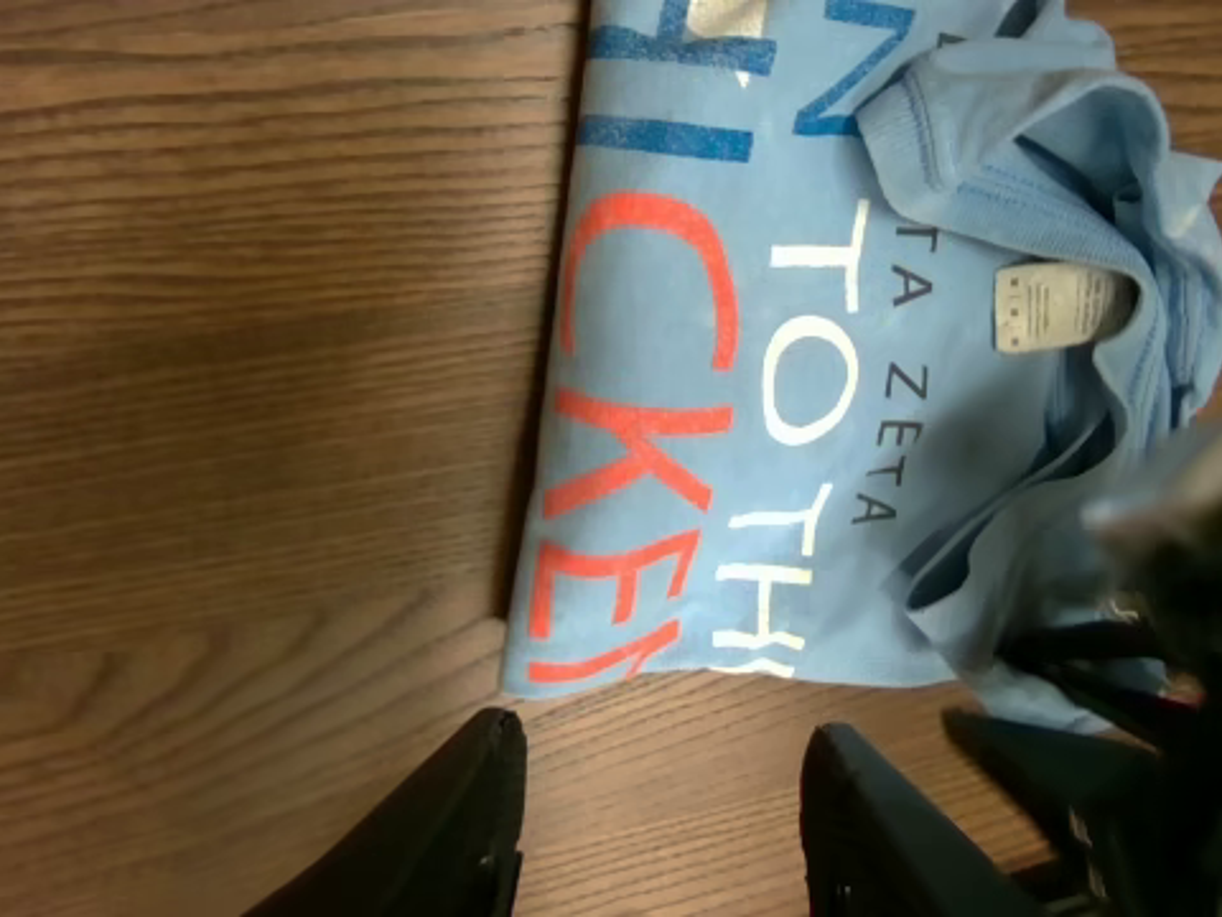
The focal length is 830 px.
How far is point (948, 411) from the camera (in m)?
0.25
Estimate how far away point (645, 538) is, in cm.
23.5
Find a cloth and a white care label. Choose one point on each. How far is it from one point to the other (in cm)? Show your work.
Cloth: at (823, 469), depth ~ 25.1 cm
White care label: at (1065, 301), depth ~ 24.9 cm
Difference in the image plane ~ 8.9 cm
Depth difference = 25.1 - 24.9 = 0.2 cm
Total distance = sqrt(difference in the image plane**2 + depth difference**2) = sqrt(8.9**2 + 0.2**2) = 8.9 cm
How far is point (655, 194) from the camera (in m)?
0.20
